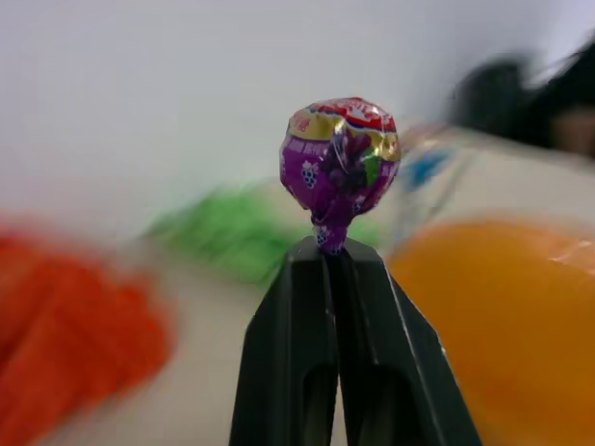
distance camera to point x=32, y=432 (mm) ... 312
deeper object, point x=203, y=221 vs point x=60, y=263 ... point x=203, y=221
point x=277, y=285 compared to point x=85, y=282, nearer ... point x=277, y=285
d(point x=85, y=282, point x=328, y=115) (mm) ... 411
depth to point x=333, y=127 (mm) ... 78
